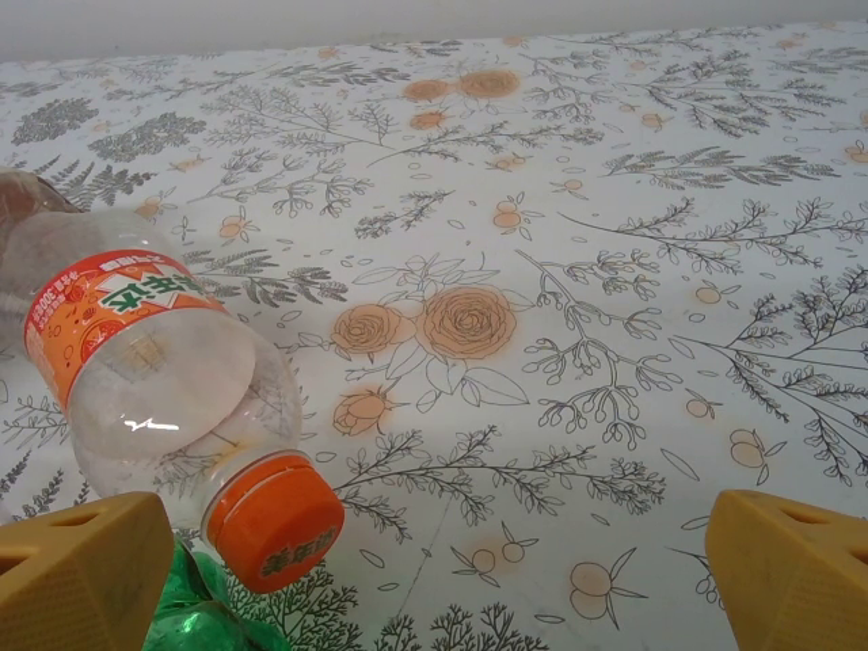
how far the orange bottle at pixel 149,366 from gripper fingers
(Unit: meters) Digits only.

0.099

